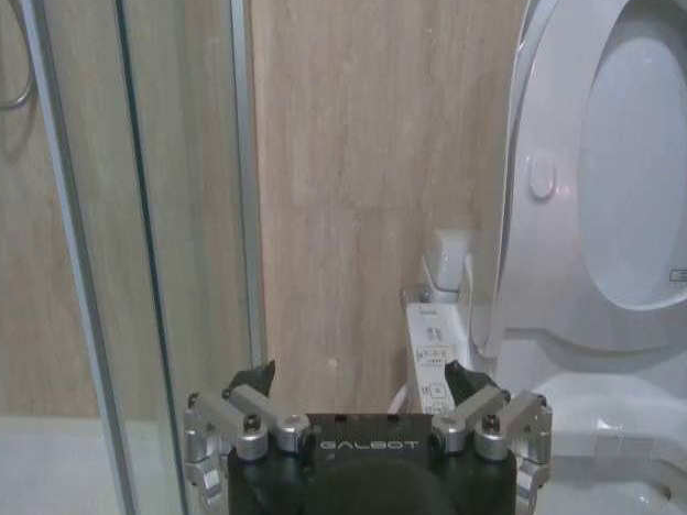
nearest pick (the spot at pixel <262, 28>, the spot at pixel <532, 418>)	the spot at pixel <532, 418>
nearest pick (the spot at pixel <414, 98>, the spot at pixel <32, 333>)	the spot at pixel <414, 98>
the spot at pixel <44, 477> camera range	79.5 cm
